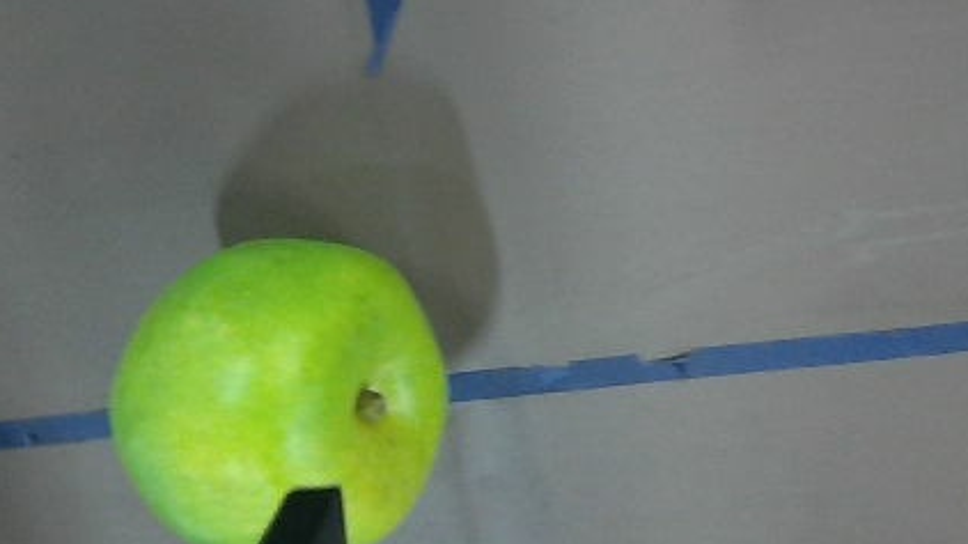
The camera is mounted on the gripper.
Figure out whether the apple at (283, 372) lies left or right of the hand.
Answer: left
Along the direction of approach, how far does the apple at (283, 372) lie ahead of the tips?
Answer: 9.2 cm
